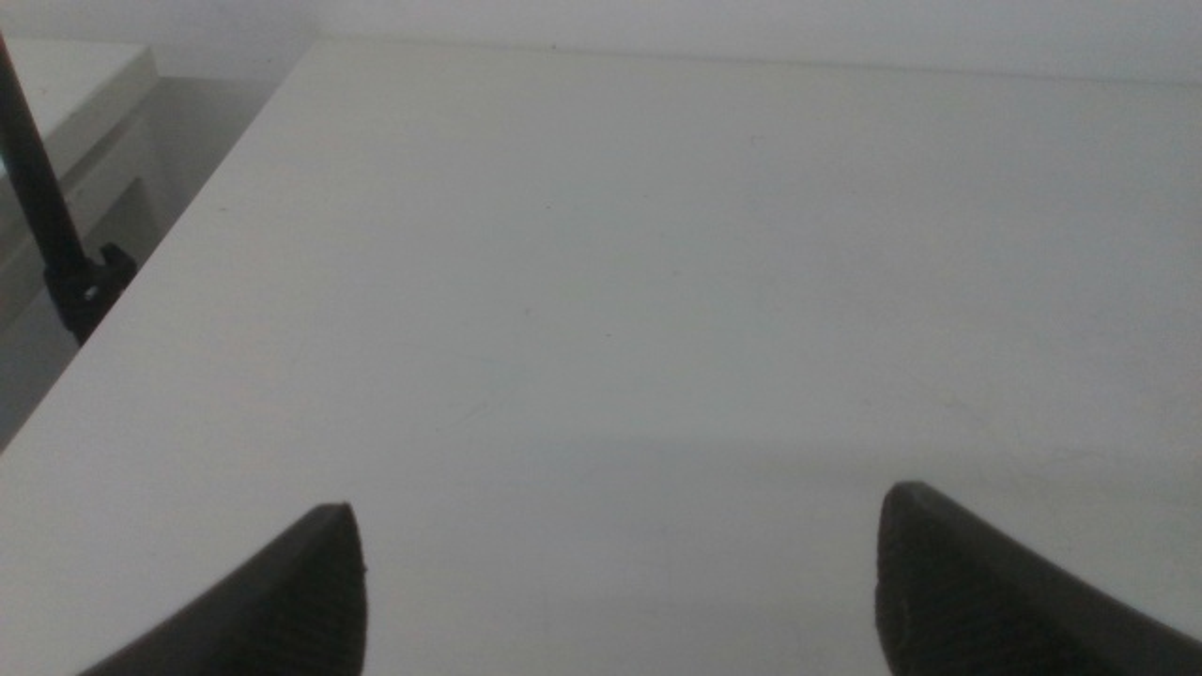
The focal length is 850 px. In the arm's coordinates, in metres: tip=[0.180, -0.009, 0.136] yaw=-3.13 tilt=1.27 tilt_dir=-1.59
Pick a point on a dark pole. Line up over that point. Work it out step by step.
Dark pole: at (46, 207)
Going straight down, the gripper lands: below the image
Error right in the image ~ -0.276 m
Error up in the image ~ 0.311 m
Image right, in the arm's axes = (cos(yaw), sin(yaw)) = (cos(-3.13), sin(-3.13)) = (-1.000, -0.012)
Image up, in the arm's axes = (-sin(yaw), cos(yaw)) = (0.012, -1.000)
Move = error right * image right + error up * image up = -0.276 * (-1.000, -0.012) + 0.311 * (0.012, -1.000) = (0.280, -0.308) m
Goal = tip + move = (0.180, -0.009) + (0.280, -0.308) = (0.460, -0.317) m
Length of the move = sqrt(0.280**2 + (-0.308)**2) = 0.416 m
Lined up to begin with (within 0.02 m)? 0.416 >= 0.02, so no
